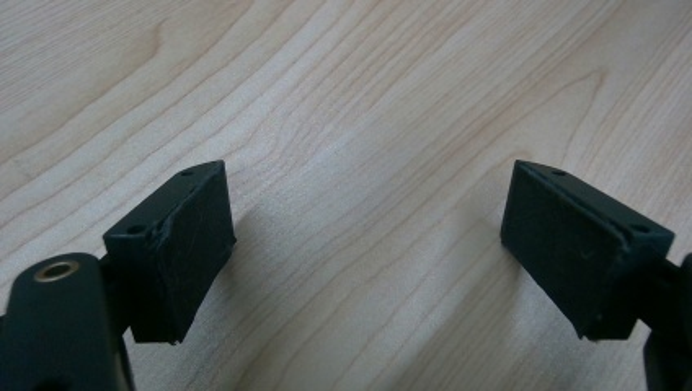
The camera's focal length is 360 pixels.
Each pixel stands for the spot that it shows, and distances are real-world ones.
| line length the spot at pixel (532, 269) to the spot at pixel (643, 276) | 2.4 cm |
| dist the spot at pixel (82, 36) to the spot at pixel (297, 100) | 9.2 cm |
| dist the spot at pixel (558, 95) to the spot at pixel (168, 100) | 14.3 cm |
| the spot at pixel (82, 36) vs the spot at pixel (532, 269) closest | the spot at pixel (532, 269) |
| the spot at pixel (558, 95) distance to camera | 13.1 cm |
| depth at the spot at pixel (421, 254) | 10.6 cm |
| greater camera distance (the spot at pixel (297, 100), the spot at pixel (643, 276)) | the spot at pixel (297, 100) |
